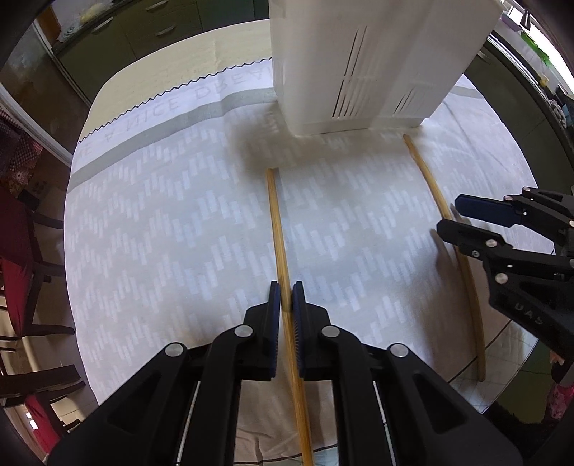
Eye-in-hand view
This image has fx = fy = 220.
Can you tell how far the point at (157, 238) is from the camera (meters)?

0.136 meters.

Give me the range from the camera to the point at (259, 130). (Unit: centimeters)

15.8 centimeters.

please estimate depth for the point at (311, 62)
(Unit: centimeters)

8.7 centimeters.

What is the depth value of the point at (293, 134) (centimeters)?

15.5 centimeters.

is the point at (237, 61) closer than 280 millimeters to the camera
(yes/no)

Yes.

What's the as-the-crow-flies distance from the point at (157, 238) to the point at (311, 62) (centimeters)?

14.6 centimeters.

